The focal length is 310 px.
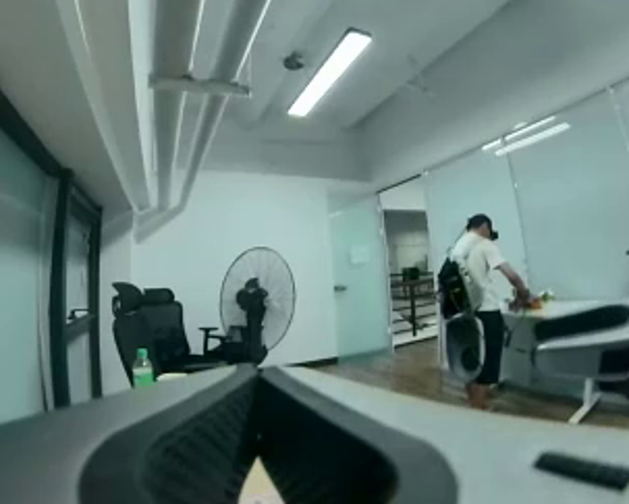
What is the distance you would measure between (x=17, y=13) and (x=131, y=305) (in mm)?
1420

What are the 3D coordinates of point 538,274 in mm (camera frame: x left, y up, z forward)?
(-1986, -242, 2564)

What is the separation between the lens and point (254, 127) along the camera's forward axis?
3.702m

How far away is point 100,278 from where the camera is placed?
1.992 metres

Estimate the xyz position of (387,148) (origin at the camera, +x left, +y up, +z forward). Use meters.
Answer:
(-0.981, 1.346, 3.980)

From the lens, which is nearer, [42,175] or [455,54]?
[42,175]

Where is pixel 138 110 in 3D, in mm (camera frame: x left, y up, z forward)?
(814, 652, 1216)

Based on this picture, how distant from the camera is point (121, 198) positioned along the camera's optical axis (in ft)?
6.002

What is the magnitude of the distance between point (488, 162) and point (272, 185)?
2.392 meters

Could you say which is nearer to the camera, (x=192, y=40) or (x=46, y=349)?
(x=192, y=40)

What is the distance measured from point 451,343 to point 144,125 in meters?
2.505

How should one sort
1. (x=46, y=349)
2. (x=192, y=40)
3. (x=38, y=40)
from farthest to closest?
(x=46, y=349), (x=192, y=40), (x=38, y=40)

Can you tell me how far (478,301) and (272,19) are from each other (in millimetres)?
2681

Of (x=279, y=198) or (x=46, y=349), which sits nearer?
(x=46, y=349)

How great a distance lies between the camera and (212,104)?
1.279 m

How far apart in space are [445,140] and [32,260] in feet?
12.010

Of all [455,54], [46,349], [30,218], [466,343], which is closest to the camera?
[30,218]

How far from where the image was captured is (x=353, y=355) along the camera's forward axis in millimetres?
3915

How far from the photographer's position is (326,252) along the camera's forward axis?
3929mm

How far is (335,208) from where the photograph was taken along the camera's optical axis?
406.1 cm

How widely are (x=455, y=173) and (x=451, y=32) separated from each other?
1440 millimetres

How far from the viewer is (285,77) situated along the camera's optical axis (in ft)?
9.723

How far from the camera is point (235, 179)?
3510 mm
